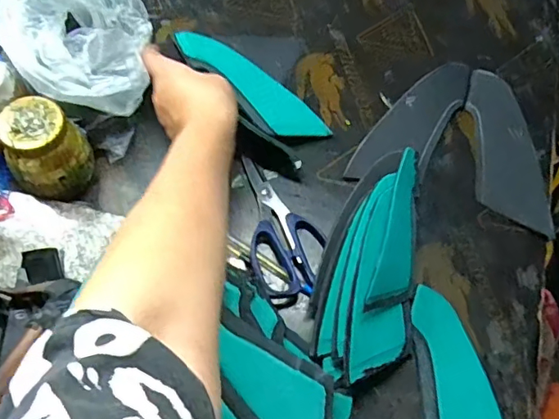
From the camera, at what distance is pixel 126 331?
9.42 inches

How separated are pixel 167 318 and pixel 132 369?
0.148 ft

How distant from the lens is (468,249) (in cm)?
52.1

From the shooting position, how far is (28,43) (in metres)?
0.460

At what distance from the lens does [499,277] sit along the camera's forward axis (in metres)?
0.508

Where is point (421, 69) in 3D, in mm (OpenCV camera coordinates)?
(161, -158, 605)

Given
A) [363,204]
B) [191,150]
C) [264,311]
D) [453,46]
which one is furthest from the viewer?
[453,46]

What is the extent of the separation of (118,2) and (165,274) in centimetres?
32.4

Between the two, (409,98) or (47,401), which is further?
(409,98)

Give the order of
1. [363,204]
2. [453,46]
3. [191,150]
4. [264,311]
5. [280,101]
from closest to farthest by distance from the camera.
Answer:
[191,150], [264,311], [363,204], [280,101], [453,46]

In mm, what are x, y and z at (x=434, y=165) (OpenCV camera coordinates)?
(163, -46, 563)

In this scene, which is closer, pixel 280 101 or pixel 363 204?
pixel 363 204

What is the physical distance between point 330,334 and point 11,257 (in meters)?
0.287

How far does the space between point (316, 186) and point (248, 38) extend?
205mm

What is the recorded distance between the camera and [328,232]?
51.4 cm

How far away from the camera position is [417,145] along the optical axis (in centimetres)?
56.2

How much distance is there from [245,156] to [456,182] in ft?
0.726

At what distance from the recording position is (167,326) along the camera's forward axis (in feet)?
0.880

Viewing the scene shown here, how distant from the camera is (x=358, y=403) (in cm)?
45.0

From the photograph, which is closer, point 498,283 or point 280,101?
point 498,283

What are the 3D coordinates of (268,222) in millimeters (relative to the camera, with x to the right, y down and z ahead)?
(-10, 12, 506)

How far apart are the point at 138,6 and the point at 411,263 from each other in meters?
0.352

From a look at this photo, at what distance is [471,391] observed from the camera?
0.452 m
